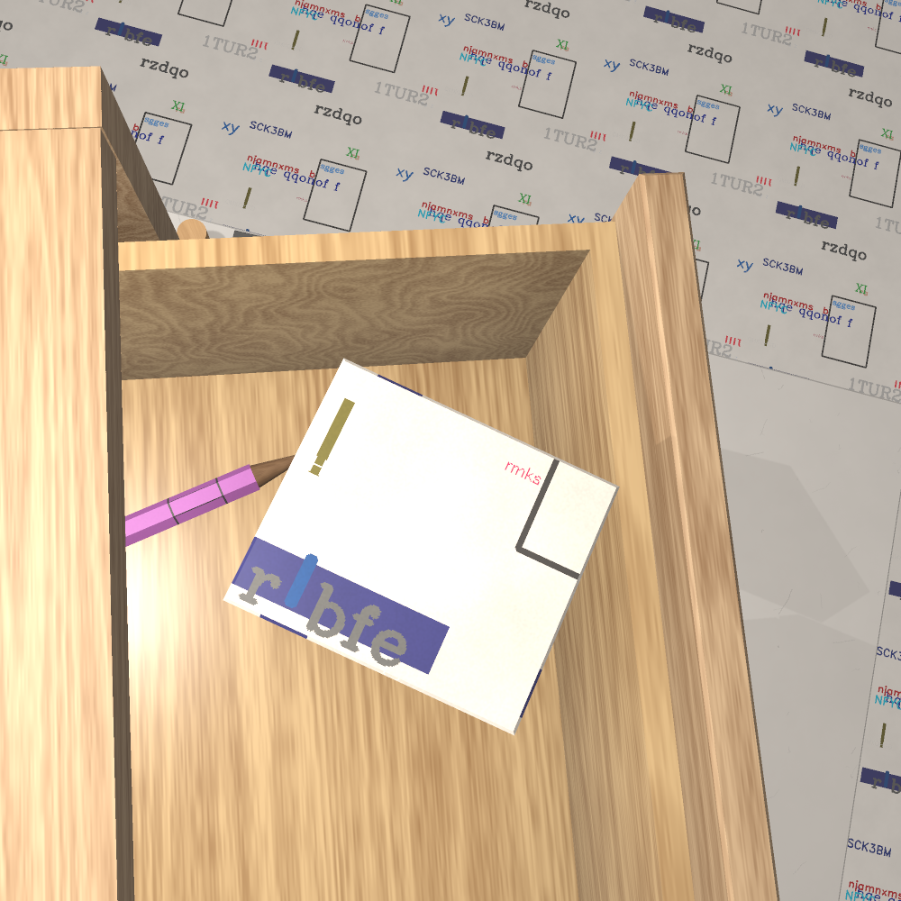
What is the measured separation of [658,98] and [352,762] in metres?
1.81

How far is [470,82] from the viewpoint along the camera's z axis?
1897mm

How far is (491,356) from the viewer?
1.250 ft

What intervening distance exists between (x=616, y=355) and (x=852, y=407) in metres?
0.72

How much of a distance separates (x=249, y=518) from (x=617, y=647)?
15.3 centimetres

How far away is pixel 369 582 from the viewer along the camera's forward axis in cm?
24.1

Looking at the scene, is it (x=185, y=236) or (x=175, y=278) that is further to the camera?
(x=185, y=236)

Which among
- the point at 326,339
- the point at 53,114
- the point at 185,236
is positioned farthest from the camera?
the point at 185,236

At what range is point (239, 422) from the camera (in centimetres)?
37.3

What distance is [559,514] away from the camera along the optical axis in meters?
0.25

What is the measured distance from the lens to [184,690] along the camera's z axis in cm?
35.4

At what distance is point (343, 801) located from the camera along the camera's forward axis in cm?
35.2

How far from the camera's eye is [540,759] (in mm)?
360

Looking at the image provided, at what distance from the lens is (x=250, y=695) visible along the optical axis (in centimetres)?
35.5

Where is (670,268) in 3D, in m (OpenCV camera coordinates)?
(0.055, -0.046, 0.251)

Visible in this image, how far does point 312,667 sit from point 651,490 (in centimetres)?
15.6

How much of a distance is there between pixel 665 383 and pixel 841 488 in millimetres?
726

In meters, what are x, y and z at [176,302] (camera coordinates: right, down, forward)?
(-0.081, -0.044, 0.293)

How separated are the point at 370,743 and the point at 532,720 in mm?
59

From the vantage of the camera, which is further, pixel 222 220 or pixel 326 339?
pixel 222 220

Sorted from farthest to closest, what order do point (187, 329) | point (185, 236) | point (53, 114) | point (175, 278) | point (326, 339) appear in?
point (185, 236) → point (326, 339) → point (187, 329) → point (175, 278) → point (53, 114)

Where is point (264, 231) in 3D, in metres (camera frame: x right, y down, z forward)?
(-0.337, -0.398, 1.807)

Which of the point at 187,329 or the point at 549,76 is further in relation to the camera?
the point at 549,76
